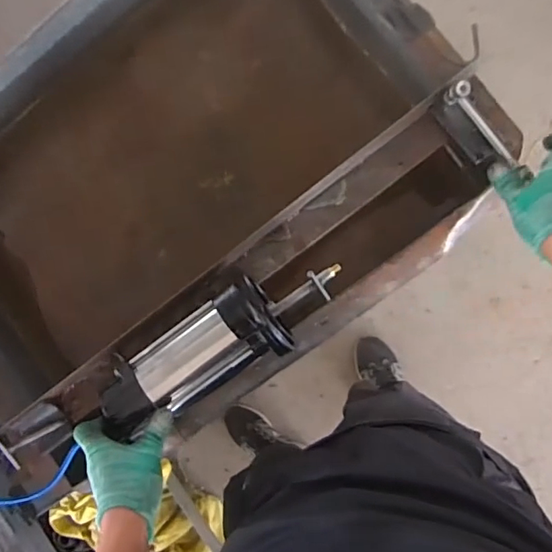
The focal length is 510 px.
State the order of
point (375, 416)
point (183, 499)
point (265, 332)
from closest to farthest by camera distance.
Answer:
point (265, 332), point (375, 416), point (183, 499)

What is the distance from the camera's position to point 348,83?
34.01 inches

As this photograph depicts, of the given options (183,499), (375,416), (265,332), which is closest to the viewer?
(265,332)

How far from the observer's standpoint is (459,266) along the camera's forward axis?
4.407 feet

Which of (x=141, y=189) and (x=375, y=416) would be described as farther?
(x=141, y=189)

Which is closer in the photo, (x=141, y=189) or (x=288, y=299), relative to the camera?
(x=288, y=299)

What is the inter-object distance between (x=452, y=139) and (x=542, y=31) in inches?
40.68

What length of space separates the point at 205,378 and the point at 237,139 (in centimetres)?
44.8

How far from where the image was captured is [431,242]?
2.126 feet

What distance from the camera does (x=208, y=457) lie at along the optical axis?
55.97 inches

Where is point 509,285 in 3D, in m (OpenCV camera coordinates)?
(0.565, 0.033, 1.291)

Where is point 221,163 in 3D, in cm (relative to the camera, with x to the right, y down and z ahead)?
(-9.4, -18.2, 86.7)

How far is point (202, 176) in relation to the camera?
866 mm

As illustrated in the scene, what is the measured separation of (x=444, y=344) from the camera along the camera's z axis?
1354 mm

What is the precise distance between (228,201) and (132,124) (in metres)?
0.24

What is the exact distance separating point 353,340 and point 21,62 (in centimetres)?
99.9

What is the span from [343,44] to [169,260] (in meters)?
0.44

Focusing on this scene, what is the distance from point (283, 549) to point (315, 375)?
42.44 inches

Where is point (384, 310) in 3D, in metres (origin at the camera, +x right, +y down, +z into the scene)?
(0.286, 0.102, 1.397)

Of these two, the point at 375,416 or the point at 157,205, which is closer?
the point at 375,416

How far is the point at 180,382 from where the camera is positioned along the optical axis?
1.896 feet

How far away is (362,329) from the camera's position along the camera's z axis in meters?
1.40

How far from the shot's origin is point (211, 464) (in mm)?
1419
